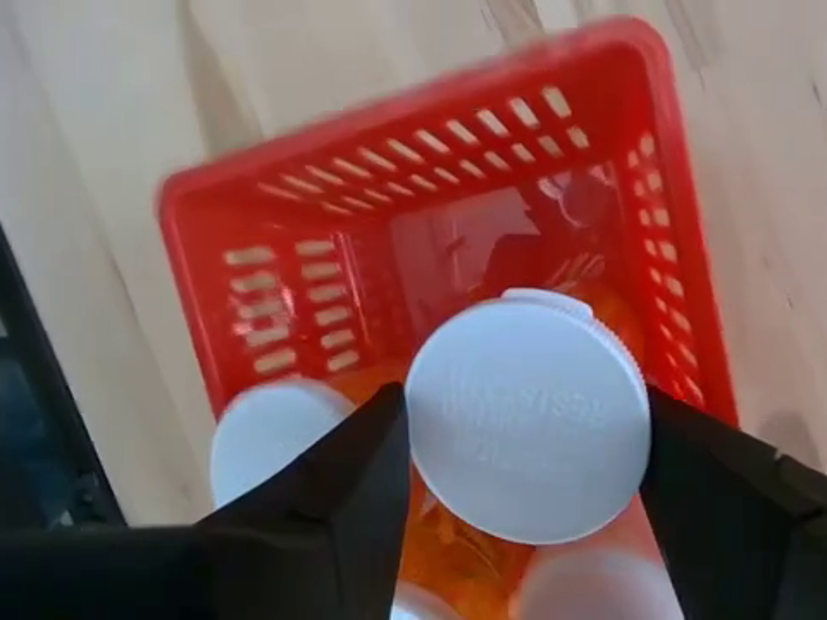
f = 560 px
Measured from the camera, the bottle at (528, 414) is 9.3 centimetres away.
